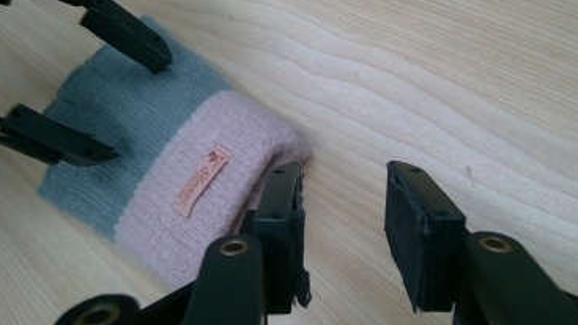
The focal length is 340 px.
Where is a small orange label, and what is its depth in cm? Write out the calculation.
Position in the image: (219, 155)
Edge pixels: (179, 211), (223, 149)
Size in pixels = sqrt((223 - 179)^2 + (211 - 149)^2) = 76 px
Real size ≈ 3.1 cm
Depth = focal length * real size / size in pixels = 340 * 3.1 / 76 = 13.9 cm
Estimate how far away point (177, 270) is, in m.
0.131
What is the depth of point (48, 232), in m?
0.188
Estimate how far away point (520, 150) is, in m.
0.159
